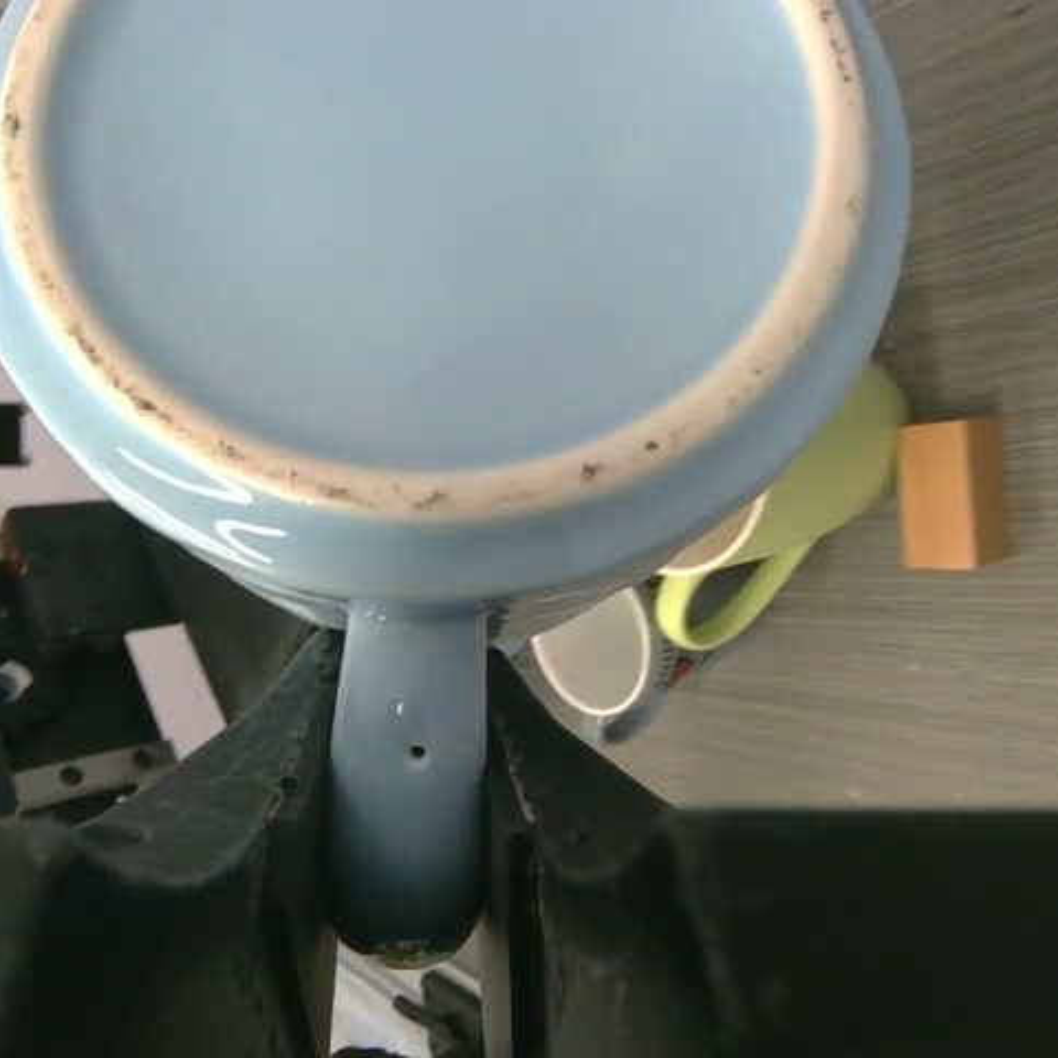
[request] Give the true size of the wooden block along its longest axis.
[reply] 0.049 m
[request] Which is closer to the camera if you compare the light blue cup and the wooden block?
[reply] the light blue cup
